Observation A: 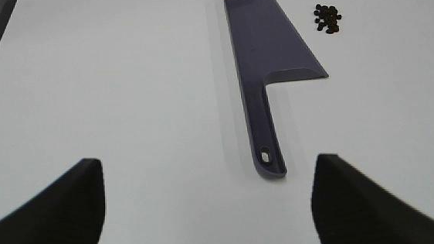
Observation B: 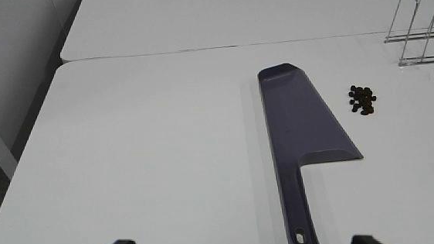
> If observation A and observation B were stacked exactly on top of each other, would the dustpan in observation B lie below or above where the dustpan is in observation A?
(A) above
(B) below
(B) below
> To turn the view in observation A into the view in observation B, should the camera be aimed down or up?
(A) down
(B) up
(B) up
